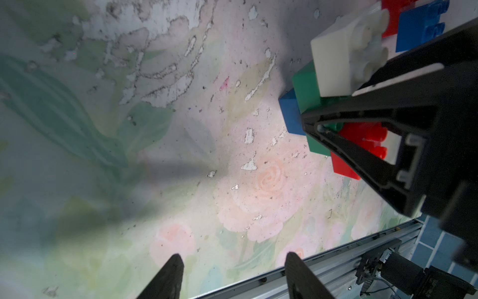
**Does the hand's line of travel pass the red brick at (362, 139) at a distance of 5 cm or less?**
no

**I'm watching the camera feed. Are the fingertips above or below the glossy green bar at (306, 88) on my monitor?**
below

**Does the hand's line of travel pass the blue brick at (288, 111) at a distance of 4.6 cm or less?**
no

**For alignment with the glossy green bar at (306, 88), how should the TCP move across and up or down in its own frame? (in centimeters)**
right: 5.0 cm; up: 7.7 cm

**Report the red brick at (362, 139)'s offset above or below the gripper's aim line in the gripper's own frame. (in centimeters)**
up: 4.7 cm

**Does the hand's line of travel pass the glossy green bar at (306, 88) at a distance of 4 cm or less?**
no

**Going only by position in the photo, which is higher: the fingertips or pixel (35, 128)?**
pixel (35, 128)

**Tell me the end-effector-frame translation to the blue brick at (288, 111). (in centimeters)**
right: 4.6 cm; up: 5.9 cm; forward: 8.0 cm

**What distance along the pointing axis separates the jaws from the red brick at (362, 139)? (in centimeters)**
approx. 4.7 cm

